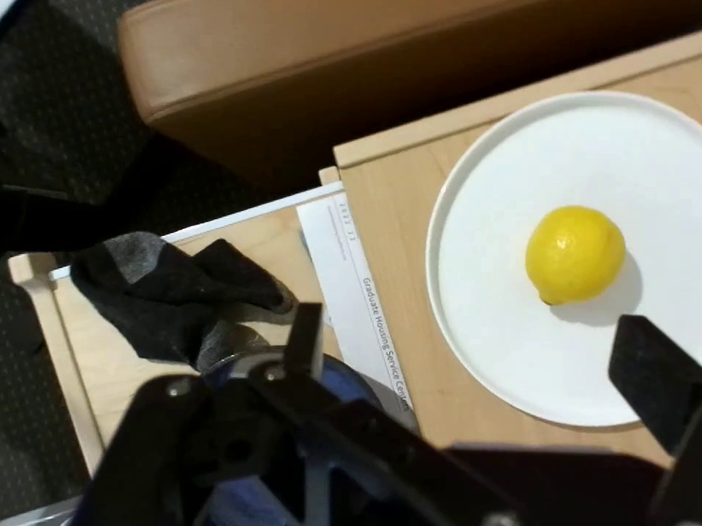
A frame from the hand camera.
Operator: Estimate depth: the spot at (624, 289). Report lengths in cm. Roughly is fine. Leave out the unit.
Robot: 43
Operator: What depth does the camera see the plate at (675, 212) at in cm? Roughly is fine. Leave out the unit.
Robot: 42
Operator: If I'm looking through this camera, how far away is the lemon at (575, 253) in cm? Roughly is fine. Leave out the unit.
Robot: 37
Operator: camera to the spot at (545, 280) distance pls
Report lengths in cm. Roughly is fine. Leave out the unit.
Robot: 39
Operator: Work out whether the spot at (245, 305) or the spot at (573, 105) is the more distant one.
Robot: spot at (245, 305)
